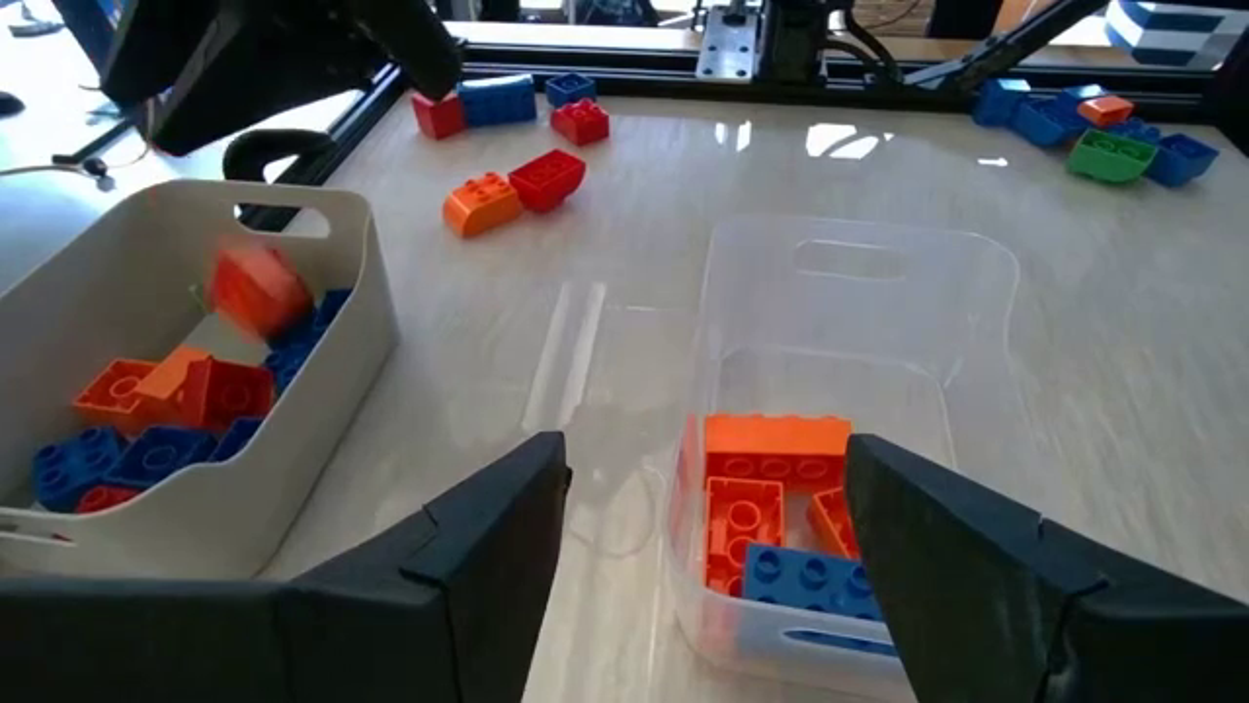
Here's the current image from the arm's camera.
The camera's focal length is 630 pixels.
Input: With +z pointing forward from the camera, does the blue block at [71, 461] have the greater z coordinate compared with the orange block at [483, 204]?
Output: no
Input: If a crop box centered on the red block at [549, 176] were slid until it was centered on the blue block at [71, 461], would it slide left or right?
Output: left
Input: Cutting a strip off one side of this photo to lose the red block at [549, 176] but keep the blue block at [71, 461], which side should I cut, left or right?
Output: right
